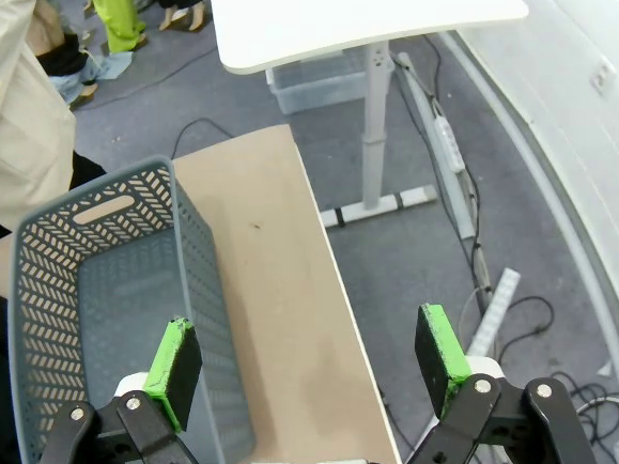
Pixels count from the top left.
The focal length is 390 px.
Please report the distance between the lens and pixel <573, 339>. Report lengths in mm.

Close to 1131 mm.

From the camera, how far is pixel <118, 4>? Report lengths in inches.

I'd estimate 69.8 in.

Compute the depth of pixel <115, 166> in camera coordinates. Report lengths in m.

It's about 1.693 m away.

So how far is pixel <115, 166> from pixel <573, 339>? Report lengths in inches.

roughly 81.7 in

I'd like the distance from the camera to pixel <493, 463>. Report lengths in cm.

About 101.8 cm from the camera.

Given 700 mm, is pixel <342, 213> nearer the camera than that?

no

